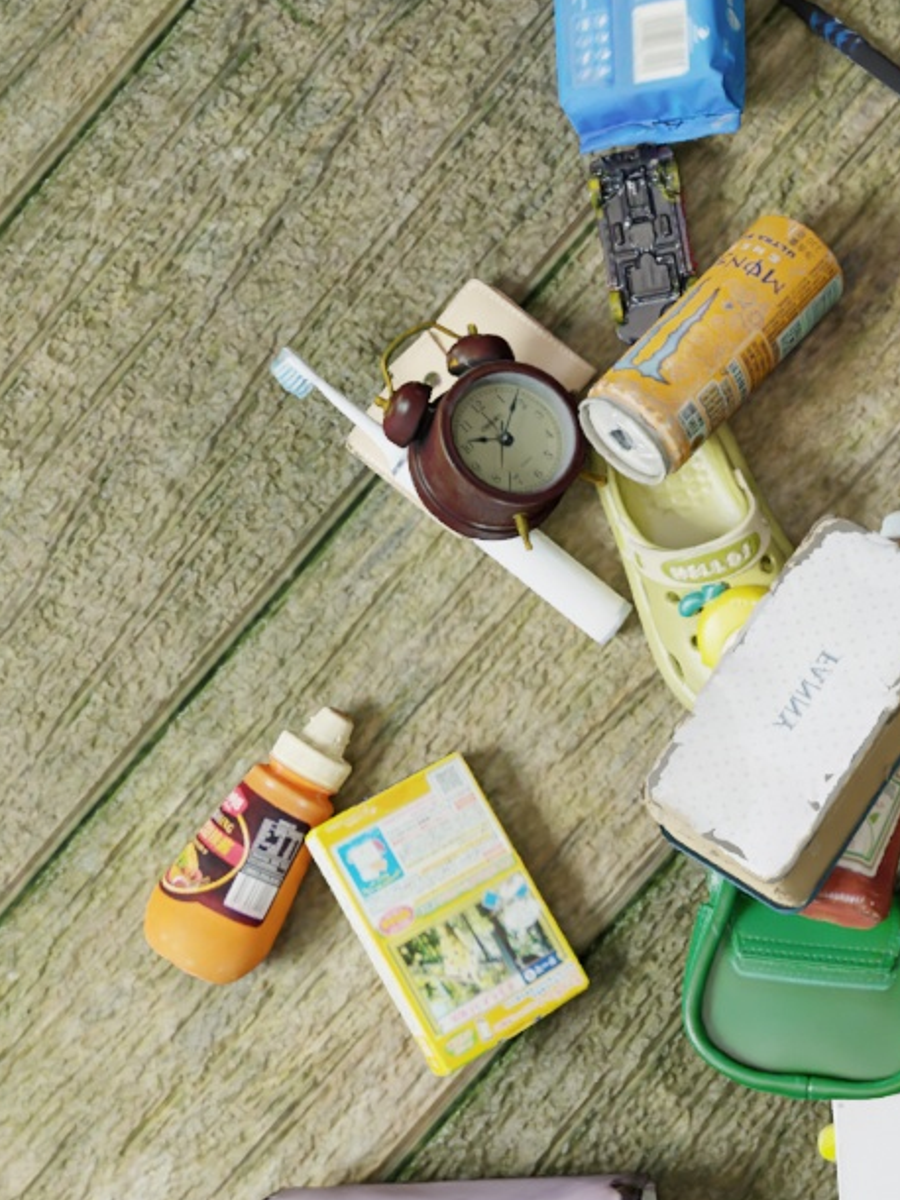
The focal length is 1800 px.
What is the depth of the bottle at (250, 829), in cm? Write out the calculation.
Edge pixels: (334, 708), (178, 969)
True span ~ 15.8 cm
Span in pixels = sqrt((334 - 178)**2 + (969 - 708)**2) = 304 px
Distance = focal length * true span / span in pixels = 1800 * 15.8 / 304 = 93.6 cm
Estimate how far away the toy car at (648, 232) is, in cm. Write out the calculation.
Edge pixels: (614, 150), (646, 332)
True span ~ 9.6 cm
Span in pixels = sqrt((646 - 614)**2 + (332 - 150)**2) = 185 px
Distance = focal length * true span / span in pixels = 1800 * 9.6 / 185 = 93.4 cm
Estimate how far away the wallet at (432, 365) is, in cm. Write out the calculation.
Edge pixels: (538, 320), (382, 480)
True span ~ 11.7 cm
Span in pixels = sqrt((538 - 382)**2 + (480 - 320)**2) = 223 px
Distance = focal length * true span / span in pixels = 1800 * 11.7 / 223 = 94.4 cm
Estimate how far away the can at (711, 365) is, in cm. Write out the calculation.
Edge pixels: (819, 237), (602, 458)
True span ~ 15.3 cm
Span in pixels = sqrt((819 - 602)**2 + (458 - 237)**2) = 310 px
Distance = focal length * true span / span in pixels = 1800 * 15.3 / 310 = 88.8 cm
